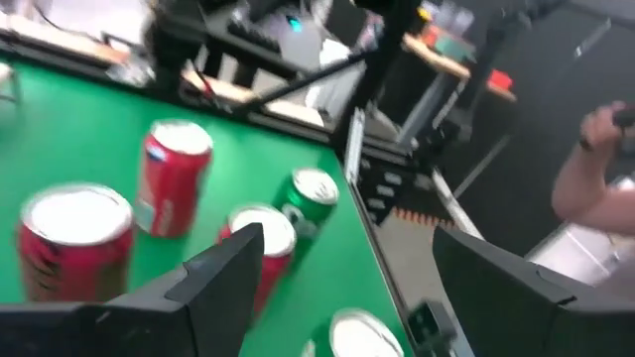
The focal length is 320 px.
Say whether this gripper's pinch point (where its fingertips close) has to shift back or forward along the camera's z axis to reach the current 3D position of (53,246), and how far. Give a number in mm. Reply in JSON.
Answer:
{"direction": "forward", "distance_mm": 77}

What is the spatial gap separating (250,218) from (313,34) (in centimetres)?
121.2

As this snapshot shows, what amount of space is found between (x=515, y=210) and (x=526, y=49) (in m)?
1.14

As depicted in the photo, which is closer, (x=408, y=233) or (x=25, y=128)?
(x=25, y=128)

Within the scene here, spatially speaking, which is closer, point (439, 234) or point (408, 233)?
point (439, 234)

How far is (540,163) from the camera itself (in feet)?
6.73

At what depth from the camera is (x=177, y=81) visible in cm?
57.6

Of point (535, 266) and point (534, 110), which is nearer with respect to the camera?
point (535, 266)

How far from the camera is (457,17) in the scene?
251.4 cm

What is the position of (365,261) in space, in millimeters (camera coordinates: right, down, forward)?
(67, 118, 474)

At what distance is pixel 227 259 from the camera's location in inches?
3.02

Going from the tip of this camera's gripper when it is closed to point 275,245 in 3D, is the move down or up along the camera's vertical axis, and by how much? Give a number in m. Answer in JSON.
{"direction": "down", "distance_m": 0.032}

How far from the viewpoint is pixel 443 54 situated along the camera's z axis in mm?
2147

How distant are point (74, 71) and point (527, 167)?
2393 millimetres

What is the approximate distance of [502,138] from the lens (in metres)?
2.31

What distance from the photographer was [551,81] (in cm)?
206.7

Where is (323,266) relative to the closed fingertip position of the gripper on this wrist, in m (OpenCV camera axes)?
(-0.005, 0.095, 0.322)

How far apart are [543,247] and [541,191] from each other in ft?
1.23

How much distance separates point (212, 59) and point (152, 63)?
1.178 ft

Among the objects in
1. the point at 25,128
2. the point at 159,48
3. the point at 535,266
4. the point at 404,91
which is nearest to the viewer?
the point at 535,266

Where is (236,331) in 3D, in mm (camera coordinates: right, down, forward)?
(-21, 38, 82)

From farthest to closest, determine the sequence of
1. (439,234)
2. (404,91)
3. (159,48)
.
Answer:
(404,91), (159,48), (439,234)

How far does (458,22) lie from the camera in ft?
8.26

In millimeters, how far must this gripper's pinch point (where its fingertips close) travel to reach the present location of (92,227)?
180

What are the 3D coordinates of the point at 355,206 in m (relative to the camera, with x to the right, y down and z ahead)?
(0.063, 0.045, 0.578)

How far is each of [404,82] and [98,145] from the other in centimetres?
318.0

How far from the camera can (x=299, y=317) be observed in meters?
0.35
